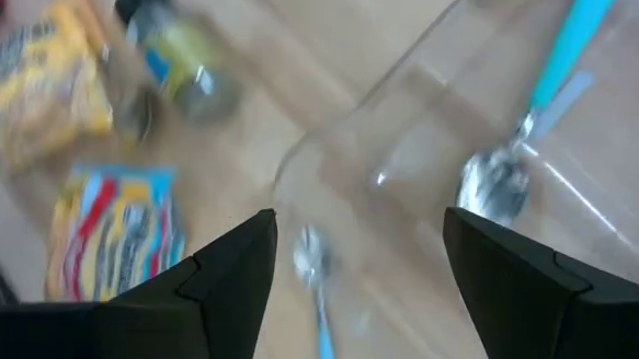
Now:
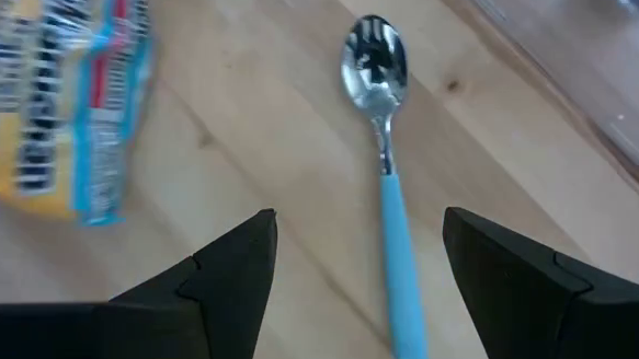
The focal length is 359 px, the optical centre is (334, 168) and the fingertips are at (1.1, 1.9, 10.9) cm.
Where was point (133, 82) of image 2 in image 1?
[172, 259]
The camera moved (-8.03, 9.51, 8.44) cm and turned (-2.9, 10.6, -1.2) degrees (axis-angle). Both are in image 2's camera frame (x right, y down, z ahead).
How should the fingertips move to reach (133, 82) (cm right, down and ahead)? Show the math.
Same point in image 1: (172, 259)
Lens distortion: small
Without the rotation = (172, 259) rotated by (2.9, -10.6, 1.2) degrees = (84, 244)
Disparity in y = 244 − 82 = 162 px
Pixels from centre = 244 − 168 = 76 px
Depth = (focal length × move down − pixels from centre × move ahead) ÷ disparity = (359 × 9.51 − 76 × 8.44) ÷ 162 = (3414.09 − 641.44) ÷ 162 = 2772.65 ÷ 162 = 17.1 cm
Right of the camera = (x − centre x) × depth ÷ focal length = (133 − 334) × 17.1 ÷ 359 = -9.6 cm
Down from the camera = (y − centre y) × depth ÷ focal length = (82 − 168) × 17.1 ÷ 359 = -4.1 cm
From the fingertips = (right, down, depth) − fingertips = (-9.6, -4.1, 17.1) − (1.1, 1.9, 10.9) = (-10.7, -6.0, 6.2) cm
Between the fingers? no
